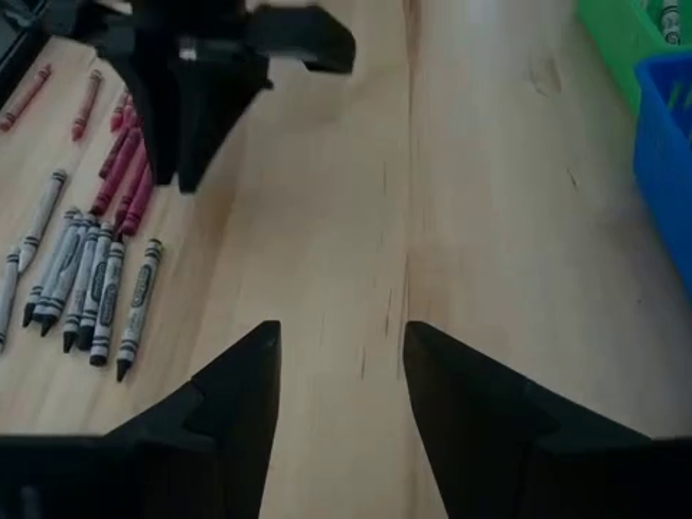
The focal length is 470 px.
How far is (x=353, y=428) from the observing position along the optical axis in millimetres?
207

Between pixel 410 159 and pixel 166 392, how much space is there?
0.631 feet

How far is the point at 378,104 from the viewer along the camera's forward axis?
0.322 meters

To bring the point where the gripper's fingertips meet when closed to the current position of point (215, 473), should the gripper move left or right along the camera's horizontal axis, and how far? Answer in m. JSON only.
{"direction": "left", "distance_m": 0.016}

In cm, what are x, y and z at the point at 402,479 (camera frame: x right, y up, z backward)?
(2.3, -9.1, -19.3)

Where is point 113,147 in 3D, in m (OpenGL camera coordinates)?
(-0.179, 0.086, -0.345)

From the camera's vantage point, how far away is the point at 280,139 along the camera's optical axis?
321 mm

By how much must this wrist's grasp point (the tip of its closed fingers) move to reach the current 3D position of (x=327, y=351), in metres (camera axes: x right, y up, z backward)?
(-0.011, -0.025, -0.120)

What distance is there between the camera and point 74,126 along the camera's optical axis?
0.371 m

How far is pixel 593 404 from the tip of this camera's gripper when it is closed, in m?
0.138

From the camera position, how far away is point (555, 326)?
21.7cm

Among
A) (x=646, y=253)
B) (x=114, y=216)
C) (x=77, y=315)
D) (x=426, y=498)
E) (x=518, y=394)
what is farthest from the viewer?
(x=114, y=216)

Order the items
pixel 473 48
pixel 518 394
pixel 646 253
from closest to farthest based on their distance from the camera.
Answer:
pixel 518 394
pixel 646 253
pixel 473 48

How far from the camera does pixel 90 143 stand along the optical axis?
0.364m

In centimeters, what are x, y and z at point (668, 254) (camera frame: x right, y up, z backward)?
(14.8, 0.2, -22.7)

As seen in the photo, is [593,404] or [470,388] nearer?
[470,388]

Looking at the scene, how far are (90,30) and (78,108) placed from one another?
16.3 centimetres

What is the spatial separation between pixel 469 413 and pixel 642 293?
182 mm

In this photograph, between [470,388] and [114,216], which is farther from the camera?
[114,216]

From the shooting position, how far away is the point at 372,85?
0.333 m

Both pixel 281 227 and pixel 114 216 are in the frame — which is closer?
pixel 281 227

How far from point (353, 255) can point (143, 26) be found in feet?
0.541

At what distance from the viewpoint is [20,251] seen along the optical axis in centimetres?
29.8

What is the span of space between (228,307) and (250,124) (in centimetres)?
15.0

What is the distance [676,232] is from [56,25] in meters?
0.332

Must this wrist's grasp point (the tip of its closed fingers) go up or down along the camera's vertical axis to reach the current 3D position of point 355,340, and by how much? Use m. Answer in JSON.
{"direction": "down", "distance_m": 0.020}

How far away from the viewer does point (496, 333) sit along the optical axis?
220 mm
